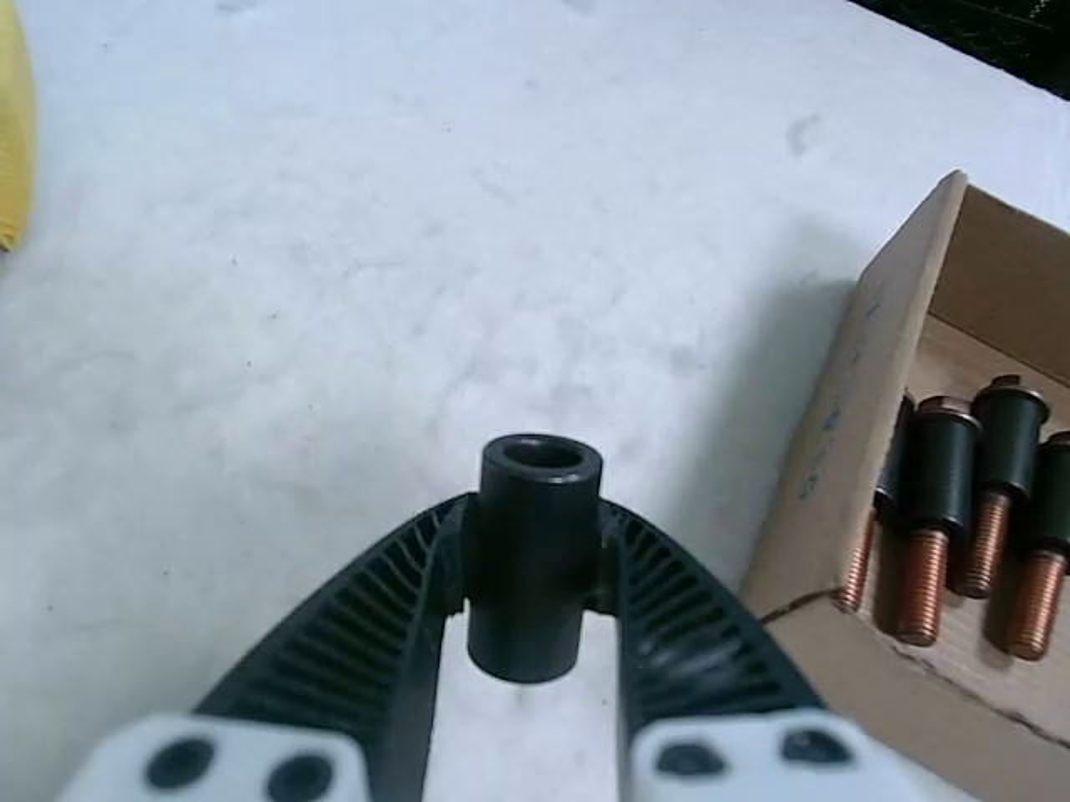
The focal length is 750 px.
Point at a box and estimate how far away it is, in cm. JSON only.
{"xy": [870, 438], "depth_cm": 17.4}
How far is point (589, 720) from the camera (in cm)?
17.3
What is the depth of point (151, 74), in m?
0.251
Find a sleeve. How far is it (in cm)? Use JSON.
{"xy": [535, 585], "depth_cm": 12.1}
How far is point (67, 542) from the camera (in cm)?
16.8
